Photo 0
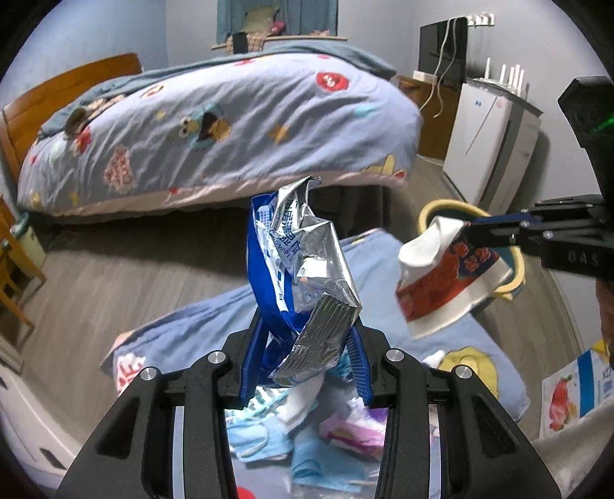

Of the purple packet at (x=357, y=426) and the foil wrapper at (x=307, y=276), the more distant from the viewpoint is the purple packet.
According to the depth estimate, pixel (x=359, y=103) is 39.1cm from the camera.
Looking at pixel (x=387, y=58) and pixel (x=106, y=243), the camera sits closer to pixel (x=106, y=243).
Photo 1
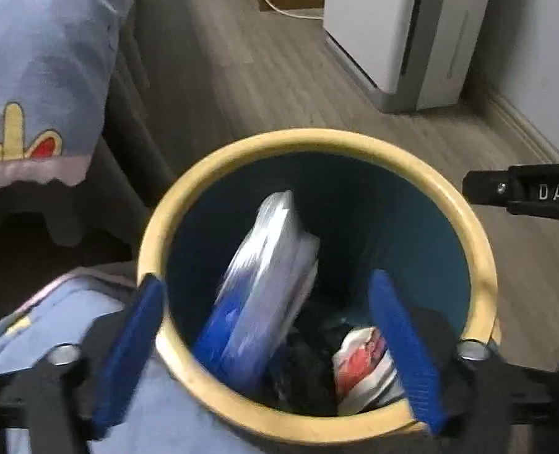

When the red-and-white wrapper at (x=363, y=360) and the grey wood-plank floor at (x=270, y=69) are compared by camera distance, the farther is the grey wood-plank floor.
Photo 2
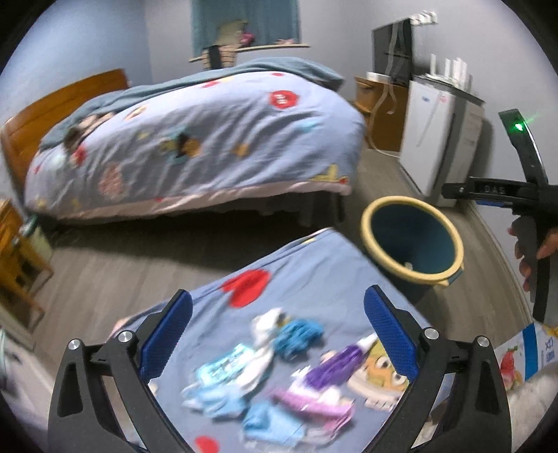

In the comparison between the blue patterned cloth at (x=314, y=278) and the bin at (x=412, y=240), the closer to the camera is the blue patterned cloth.
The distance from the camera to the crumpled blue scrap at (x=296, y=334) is 28.3cm.
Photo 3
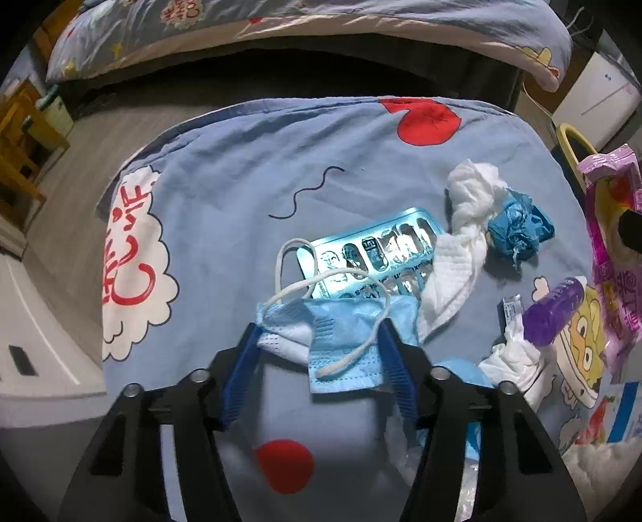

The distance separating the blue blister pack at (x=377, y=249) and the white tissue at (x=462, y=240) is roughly 5.4cm.
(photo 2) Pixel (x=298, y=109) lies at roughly 45.2cm from the camera.
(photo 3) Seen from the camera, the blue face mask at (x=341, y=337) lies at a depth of 11.2cm.
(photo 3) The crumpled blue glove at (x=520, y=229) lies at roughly 12.7cm from the camera.
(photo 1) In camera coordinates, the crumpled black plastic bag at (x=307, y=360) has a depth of 41.9cm.
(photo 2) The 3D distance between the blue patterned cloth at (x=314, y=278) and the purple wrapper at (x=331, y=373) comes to 17.8cm.
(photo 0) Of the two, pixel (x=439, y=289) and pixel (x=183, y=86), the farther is pixel (x=183, y=86).
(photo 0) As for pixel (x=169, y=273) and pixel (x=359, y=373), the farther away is pixel (x=169, y=273).
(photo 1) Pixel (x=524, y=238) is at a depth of 60.2cm.
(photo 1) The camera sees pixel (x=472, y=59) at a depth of 80.6cm.
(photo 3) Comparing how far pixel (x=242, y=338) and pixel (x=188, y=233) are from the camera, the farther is pixel (x=188, y=233).
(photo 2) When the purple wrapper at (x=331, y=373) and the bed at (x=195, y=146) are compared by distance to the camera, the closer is the purple wrapper.
